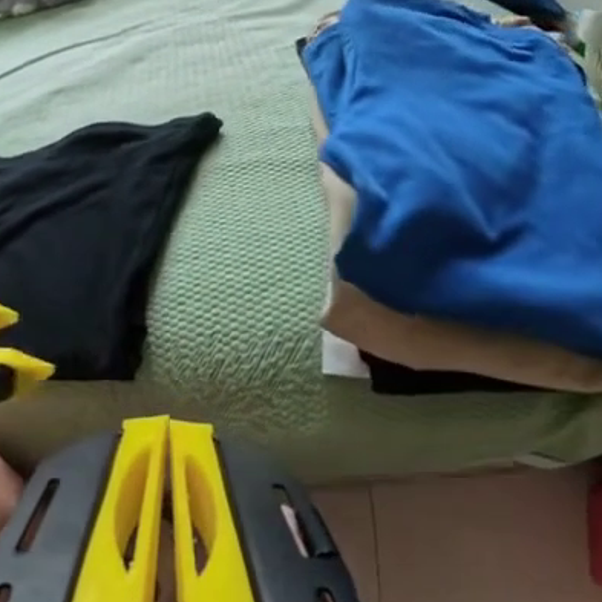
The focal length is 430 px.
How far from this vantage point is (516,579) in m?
0.657

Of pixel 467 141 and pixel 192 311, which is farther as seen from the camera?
pixel 192 311

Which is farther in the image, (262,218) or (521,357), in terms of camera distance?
(262,218)

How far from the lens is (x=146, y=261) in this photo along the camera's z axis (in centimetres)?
35.6

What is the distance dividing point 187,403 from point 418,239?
0.209 meters

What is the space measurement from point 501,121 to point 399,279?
174 mm

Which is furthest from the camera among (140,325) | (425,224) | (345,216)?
(140,325)

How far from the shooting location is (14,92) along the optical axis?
61.8 centimetres

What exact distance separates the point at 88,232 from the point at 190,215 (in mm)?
101

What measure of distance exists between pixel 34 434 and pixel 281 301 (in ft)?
0.808

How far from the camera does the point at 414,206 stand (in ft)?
0.755

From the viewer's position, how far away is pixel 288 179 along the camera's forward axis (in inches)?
17.10

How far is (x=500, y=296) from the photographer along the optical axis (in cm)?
24.2

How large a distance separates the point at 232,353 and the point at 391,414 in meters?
0.134

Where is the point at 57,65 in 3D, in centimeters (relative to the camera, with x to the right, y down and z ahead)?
(-39.4, -46.6, 66.9)

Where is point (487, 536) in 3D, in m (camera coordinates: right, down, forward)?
(0.378, 0.400, 0.703)

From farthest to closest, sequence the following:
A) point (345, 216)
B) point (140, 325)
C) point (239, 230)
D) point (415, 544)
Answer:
point (415, 544), point (239, 230), point (140, 325), point (345, 216)

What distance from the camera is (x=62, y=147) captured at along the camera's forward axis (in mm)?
478

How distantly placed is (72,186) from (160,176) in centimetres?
11.1

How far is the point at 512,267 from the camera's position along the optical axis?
10.00 inches

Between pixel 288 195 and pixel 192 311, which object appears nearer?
pixel 192 311

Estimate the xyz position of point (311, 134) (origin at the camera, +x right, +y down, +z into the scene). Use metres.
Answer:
(0.018, -0.183, 0.474)

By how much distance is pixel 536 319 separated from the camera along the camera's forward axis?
0.246m
